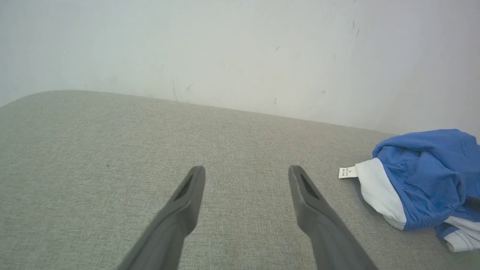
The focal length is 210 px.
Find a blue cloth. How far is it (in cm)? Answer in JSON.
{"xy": [441, 168], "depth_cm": 21.9}
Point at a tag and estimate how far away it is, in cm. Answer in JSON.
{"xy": [348, 172], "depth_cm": 28.3}
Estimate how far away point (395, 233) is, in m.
0.225
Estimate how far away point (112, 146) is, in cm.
25.7
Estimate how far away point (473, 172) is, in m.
0.217
